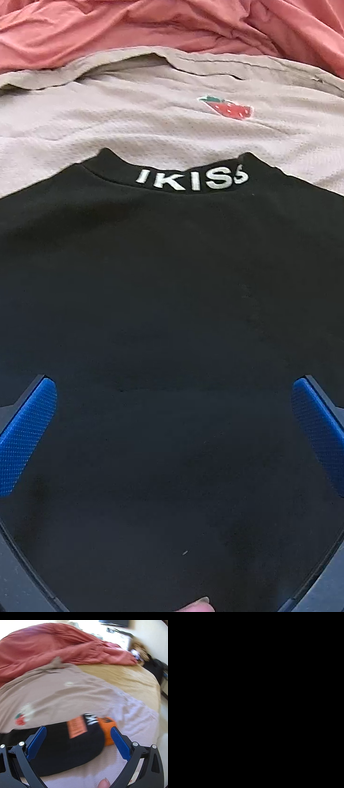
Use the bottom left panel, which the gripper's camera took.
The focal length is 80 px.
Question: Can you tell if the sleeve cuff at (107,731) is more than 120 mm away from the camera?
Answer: Yes

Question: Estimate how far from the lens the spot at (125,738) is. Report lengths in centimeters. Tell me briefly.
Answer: The distance from the camera to the spot at (125,738) is 7.7 cm.

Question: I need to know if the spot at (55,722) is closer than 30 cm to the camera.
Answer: Yes

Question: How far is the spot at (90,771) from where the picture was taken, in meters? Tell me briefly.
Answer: From where the picture was taken, the spot at (90,771) is about 0.123 m away.

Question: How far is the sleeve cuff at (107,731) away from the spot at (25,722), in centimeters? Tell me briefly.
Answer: Between the sleeve cuff at (107,731) and the spot at (25,722), the distance is 23.5 cm.

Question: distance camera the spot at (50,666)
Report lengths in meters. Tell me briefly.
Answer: Looking through the camera, the spot at (50,666) is about 0.411 m away.

